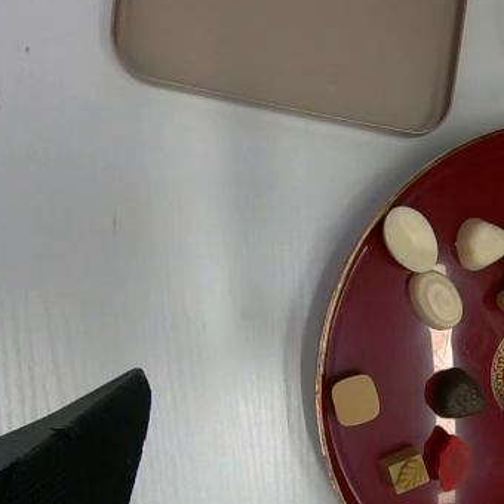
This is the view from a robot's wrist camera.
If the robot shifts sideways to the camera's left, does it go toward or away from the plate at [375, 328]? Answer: away from
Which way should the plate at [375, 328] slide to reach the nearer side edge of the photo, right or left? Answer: right
